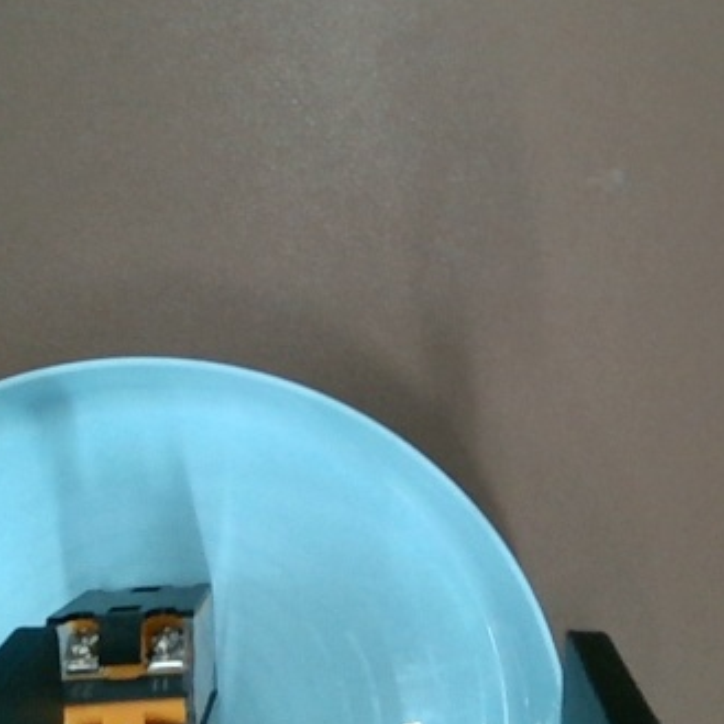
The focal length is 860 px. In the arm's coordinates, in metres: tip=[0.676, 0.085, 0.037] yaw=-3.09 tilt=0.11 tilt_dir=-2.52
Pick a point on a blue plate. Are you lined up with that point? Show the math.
Blue plate: at (390, 676)
Going straight down, the gripper lands at: (308, 615)
Offset right in the picture: about 0.019 m
Offset up in the picture: about -0.015 m
Picture right, in the arm's axes = (cos(yaw), sin(yaw)) = (cos(-3.09), sin(-3.09)) = (-0.999, -0.052)
Picture up, in the arm's axes = (-sin(yaw), cos(yaw)) = (0.052, -0.999)
Move = offset right * picture right + offset up * picture up = 0.019 * (-0.999, -0.052) + (-0.015) * (0.052, -0.999) = (-0.020, 0.014) m
New position = tip + move = (0.676, 0.085) + (-0.020, 0.014) = (0.656, 0.099) m
Distance to move = sqrt((-0.020)^2 + 0.014^2) = 0.024 m
Lined up (within 0.02 m)? 0.024 >= 0.02, so no
